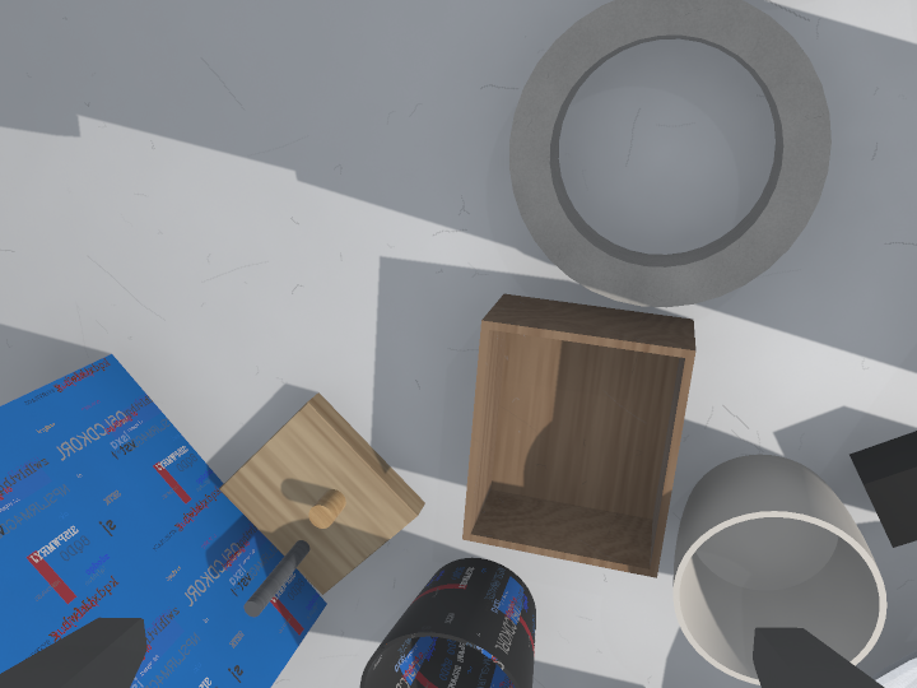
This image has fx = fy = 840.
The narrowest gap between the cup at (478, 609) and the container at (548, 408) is 2.7 cm.
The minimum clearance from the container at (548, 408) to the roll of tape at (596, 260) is 0.8 cm.
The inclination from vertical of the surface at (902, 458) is 0 deg.
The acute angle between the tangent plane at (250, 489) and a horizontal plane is 0 deg.
